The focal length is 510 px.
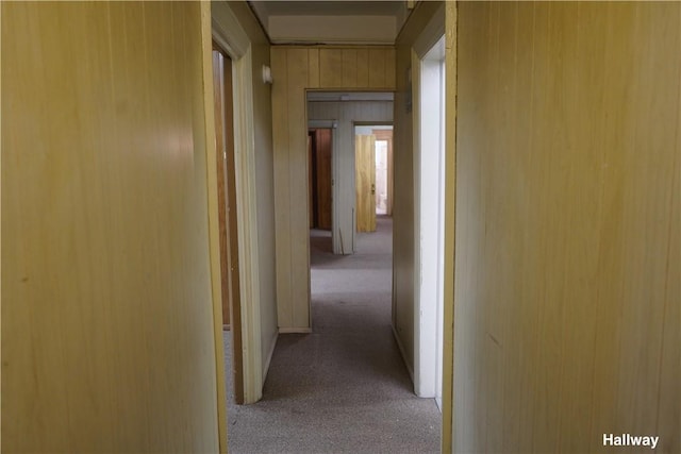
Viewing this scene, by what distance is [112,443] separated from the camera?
103 centimetres

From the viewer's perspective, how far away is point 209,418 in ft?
6.12

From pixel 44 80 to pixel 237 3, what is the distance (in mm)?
1907

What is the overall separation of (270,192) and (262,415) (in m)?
1.61

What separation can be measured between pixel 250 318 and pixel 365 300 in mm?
2386

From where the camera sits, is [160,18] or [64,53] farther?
[160,18]

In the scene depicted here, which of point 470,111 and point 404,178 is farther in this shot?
point 404,178

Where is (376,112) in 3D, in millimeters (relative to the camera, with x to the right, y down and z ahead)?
(524, -1688, 7516)

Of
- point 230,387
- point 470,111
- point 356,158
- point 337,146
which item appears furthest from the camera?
point 356,158

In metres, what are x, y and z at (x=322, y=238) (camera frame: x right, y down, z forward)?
(-0.31, 0.21, 9.09)

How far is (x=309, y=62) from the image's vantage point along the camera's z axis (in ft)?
12.9

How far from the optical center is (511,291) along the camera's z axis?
1391 mm

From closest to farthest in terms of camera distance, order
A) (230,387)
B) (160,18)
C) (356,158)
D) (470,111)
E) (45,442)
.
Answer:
(45,442) < (160,18) < (470,111) < (230,387) < (356,158)

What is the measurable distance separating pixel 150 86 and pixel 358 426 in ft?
6.87

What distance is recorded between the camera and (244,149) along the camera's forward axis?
8.96 feet

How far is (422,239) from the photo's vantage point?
114 inches

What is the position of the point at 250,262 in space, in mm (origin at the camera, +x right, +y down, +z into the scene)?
(-506, 197, 2877)

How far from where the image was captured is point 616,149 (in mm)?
893

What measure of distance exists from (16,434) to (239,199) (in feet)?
6.89

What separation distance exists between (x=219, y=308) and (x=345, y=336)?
2.27m

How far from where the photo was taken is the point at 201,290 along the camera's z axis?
176 centimetres

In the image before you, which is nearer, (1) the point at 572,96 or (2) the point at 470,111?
(1) the point at 572,96

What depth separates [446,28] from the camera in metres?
1.95
